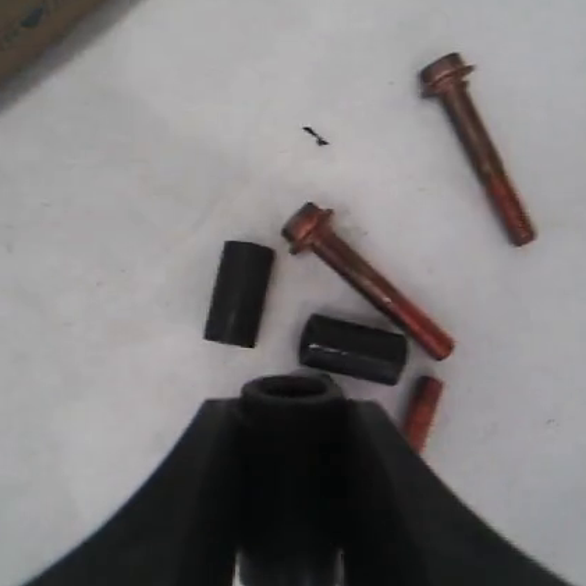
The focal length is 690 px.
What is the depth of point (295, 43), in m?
0.245
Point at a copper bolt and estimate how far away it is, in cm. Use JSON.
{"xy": [308, 228], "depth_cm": 21.6}
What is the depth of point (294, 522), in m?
0.103
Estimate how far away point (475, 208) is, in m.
0.250
